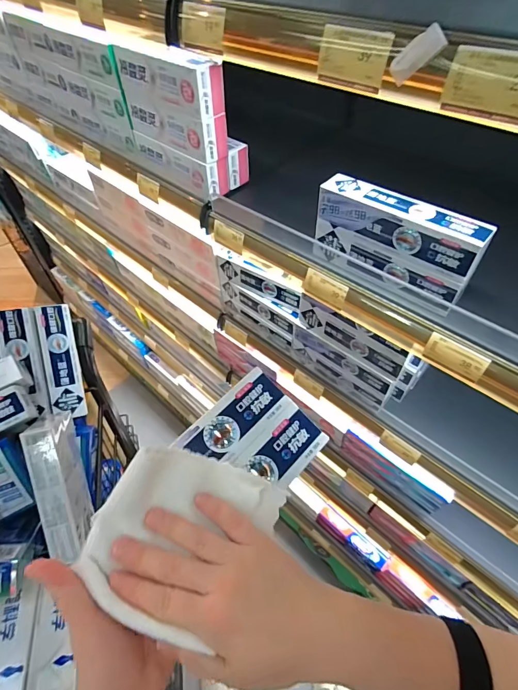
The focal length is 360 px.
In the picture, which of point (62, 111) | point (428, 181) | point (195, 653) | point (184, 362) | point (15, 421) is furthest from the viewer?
point (184, 362)

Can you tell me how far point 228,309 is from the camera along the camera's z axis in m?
0.783

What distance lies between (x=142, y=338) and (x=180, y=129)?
1.006m

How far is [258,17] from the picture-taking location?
0.371m

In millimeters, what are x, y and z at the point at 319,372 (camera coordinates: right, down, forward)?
(113, 50, 675)

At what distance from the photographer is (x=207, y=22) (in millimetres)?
382

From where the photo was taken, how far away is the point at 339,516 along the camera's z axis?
3.605 ft

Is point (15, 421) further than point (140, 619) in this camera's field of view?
Yes

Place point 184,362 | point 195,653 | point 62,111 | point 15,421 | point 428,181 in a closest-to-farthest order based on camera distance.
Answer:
point 195,653, point 15,421, point 428,181, point 62,111, point 184,362

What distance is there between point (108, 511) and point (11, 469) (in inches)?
13.04

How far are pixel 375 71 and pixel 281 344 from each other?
18.67 inches

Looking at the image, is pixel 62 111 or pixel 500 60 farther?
pixel 62 111

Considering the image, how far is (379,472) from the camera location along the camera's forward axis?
75.0 cm

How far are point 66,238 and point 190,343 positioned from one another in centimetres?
76.1

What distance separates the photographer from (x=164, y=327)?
1199mm

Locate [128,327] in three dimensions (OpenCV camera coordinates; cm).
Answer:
(-53.6, -7.1, 149.2)

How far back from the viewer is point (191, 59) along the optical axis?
0.480m

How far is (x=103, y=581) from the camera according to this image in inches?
10.11

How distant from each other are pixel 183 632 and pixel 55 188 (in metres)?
1.261

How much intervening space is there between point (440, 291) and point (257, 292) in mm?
345

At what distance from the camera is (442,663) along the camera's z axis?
0.248 m

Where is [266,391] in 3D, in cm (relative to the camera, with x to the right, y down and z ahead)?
(0.7, 4.4, 34.8)

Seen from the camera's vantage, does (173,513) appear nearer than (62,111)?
Yes
